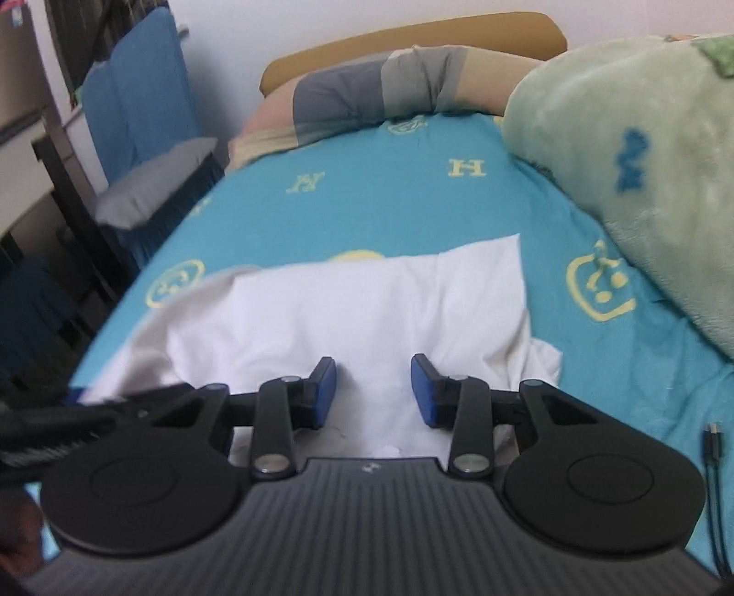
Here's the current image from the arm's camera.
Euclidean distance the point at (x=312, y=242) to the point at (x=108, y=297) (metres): 1.412
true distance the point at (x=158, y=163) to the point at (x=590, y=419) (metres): 1.050
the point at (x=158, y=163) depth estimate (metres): 0.788
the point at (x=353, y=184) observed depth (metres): 0.384
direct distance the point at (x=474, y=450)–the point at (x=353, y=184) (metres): 0.359
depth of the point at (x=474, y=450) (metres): 0.061
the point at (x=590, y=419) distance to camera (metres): 0.067
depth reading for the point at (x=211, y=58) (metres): 0.876
